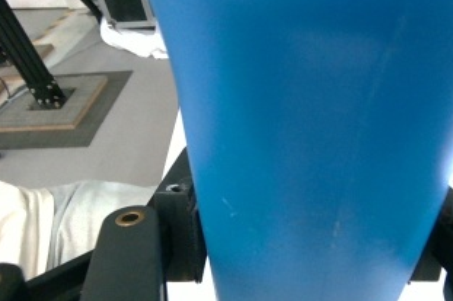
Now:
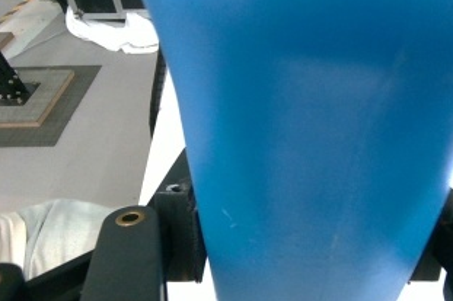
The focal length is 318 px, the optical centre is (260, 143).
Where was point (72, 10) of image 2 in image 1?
[106, 20]
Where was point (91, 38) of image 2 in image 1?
[123, 46]
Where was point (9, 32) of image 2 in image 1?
[50, 44]
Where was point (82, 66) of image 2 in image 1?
[115, 72]
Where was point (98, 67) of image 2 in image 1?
[129, 72]
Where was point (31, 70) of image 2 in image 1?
[68, 77]
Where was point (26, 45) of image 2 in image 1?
[65, 55]
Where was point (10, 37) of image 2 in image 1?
[51, 48]
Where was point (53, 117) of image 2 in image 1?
[87, 119]
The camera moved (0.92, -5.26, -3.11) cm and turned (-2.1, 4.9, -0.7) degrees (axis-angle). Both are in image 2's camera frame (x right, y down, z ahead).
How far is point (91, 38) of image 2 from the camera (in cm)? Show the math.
Same point in image 1: (123, 46)
Lens distortion: small
Without the rotation = (123, 46) rotated by (2.1, -4.9, 0.7) degrees = (89, 27)
Parallax in y = 27 − 38 = -11 px
Pixels from centre = 27 − 143 = -116 px
Depth = (focal length × move down − pixels from centre × move ahead) ÷ parallax = (318 × (-5.26) − (-116) × (-3.11)) ÷ (-11) = (-1672.68 − 360.76) ÷ (-11) = -2033.44 ÷ (-11) = 184.9 cm
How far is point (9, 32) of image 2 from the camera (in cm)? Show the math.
Same point in image 1: (50, 44)
Lens distortion: small
Without the rotation = (50, 44) rotated by (2.1, -4.9, 0.7) degrees = (7, 21)
Parallax in y = 21 − 32 = -11 px
Pixels from centre = 21 − 143 = -122 px
Depth = (focal length × move down − pixels from centre × move ahead) ÷ parallax = (318 × (-5.26) − (-122) × (-3.11)) ÷ (-11) = (-1672.68 − 379.42) ÷ (-11) = -2052.1 ÷ (-11) = 186.6 cm
